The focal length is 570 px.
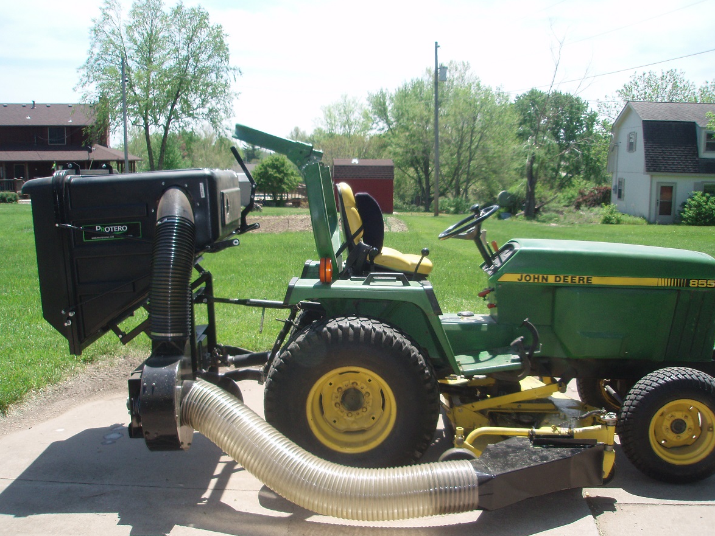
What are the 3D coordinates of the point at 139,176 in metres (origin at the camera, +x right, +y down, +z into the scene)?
(-1.36, -0.57, 3.57)

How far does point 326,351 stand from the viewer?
3261 mm

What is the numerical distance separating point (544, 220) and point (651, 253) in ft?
83.3

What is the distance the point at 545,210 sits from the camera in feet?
103

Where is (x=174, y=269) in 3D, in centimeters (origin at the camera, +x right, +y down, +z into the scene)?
(-101, 1, 316)

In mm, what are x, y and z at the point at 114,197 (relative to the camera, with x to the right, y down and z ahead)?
(-1507, -439, 3563)

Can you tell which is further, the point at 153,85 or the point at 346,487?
the point at 153,85

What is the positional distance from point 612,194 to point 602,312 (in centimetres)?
3360

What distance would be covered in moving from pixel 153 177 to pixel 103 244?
0.52 meters

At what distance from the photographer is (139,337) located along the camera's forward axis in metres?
6.16

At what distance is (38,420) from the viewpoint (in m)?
4.41

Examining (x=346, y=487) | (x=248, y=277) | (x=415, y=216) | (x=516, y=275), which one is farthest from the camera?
(x=415, y=216)

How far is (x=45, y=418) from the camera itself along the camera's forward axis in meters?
4.43

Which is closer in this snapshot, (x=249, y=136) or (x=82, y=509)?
(x=82, y=509)

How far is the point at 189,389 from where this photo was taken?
317cm

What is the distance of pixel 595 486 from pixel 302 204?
112 feet

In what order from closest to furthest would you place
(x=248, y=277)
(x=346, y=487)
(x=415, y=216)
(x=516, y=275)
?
(x=346, y=487) < (x=516, y=275) < (x=248, y=277) < (x=415, y=216)

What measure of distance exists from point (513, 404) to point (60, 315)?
2.95 metres

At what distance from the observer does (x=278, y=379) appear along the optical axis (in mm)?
3281

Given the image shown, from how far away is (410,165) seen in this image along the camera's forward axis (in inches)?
1608

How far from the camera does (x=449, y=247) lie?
15.2 metres

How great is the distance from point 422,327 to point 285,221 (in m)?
19.8

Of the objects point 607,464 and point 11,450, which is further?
point 11,450
